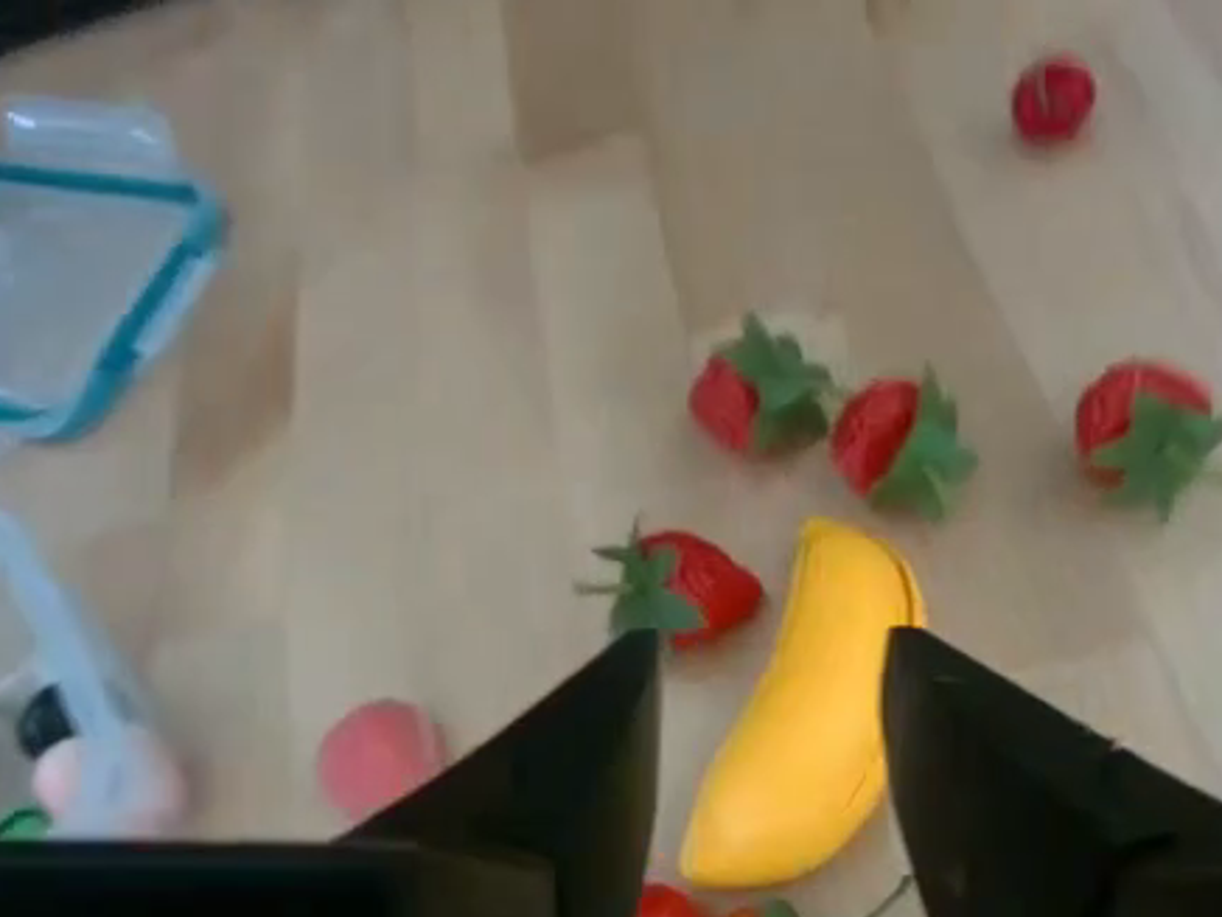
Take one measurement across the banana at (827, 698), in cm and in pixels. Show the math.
Actual span ~ 8.3 cm
Edge pixels: (755, 883), (888, 547)
Apparent span = sqrt((888 - 755)**2 + (883 - 547)**2) = 361 px
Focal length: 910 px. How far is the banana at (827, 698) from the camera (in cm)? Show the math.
Depth = focal length * actual span / apparent span = 910 * 8.3 / 361 = 20.9 cm
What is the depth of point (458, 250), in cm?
33.1
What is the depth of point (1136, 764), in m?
0.071
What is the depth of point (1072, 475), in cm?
24.4
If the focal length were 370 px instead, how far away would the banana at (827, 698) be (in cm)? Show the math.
Depth = focal length * actual span / apparent span = 370 * 8.3 / 361 = 8.5 cm
